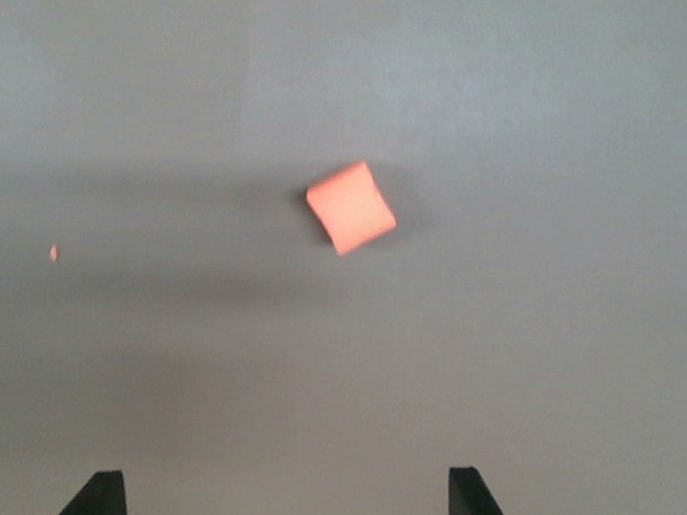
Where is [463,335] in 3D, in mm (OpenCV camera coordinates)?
(125, 82, 578)

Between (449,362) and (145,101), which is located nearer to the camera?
(145,101)

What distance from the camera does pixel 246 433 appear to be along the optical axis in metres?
0.60

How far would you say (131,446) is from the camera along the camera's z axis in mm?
606

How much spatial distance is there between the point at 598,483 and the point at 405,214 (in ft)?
1.25

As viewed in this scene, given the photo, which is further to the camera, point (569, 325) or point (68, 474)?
point (68, 474)

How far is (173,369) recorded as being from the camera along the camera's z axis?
58.5 centimetres

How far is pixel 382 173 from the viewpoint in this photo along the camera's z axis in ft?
1.77

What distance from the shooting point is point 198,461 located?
61.1 centimetres

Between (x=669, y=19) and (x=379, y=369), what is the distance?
427 millimetres

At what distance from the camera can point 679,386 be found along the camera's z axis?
0.59 meters

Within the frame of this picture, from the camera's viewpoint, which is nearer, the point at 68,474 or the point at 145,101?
the point at 145,101

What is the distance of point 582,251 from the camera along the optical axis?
558mm

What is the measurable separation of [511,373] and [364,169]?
27.0cm

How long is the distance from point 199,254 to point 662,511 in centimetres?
59.7

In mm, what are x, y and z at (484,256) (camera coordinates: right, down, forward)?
(142, -1, 559)

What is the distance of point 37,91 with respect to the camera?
0.52 meters
